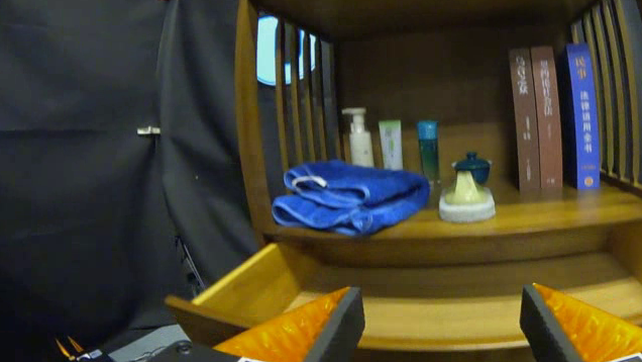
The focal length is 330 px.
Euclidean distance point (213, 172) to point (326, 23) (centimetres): 95
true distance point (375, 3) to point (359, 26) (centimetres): 13
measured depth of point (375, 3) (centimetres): 45
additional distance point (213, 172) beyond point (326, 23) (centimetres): 78
